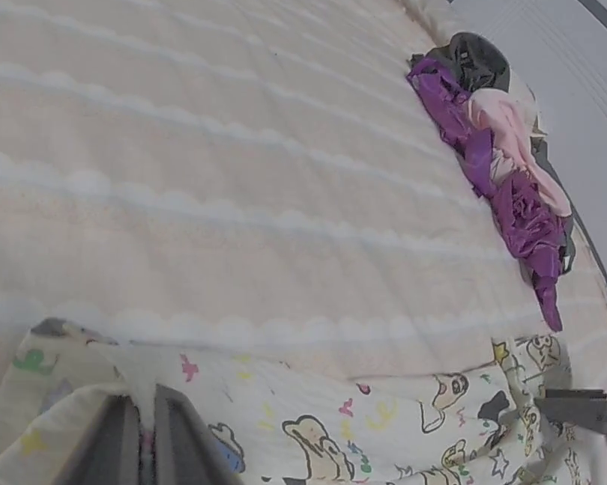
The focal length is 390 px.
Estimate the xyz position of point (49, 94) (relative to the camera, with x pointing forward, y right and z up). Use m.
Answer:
(0.191, -0.151, 0.092)

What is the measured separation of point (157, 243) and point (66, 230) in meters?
0.050

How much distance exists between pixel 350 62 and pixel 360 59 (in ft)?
0.158

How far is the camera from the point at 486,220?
56.9cm

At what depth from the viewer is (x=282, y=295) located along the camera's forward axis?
241 millimetres

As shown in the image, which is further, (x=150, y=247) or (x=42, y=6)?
(x=42, y=6)

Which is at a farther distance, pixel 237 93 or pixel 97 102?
pixel 237 93

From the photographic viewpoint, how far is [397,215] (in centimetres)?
39.0

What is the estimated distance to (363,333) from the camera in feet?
0.899

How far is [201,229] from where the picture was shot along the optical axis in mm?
221

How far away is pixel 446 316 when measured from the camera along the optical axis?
0.359 metres

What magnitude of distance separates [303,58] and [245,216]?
28.4cm

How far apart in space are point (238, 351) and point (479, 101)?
63.9 cm

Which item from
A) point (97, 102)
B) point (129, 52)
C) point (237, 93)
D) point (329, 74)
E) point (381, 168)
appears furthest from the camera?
point (329, 74)

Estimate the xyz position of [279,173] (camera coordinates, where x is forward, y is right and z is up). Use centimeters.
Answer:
(30.0, -1.7, 5.2)

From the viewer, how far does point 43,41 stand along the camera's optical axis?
0.206 metres

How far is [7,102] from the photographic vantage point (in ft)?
0.553

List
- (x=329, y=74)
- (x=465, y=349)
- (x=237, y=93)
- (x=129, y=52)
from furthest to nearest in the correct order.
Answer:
(x=329, y=74), (x=465, y=349), (x=237, y=93), (x=129, y=52)

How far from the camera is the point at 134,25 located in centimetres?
27.8

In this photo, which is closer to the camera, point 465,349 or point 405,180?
point 465,349

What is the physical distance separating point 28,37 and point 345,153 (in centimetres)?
29.8

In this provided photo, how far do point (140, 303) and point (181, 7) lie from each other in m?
0.319

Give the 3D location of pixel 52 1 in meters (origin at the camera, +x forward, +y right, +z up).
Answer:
(0.228, -0.187, 0.197)
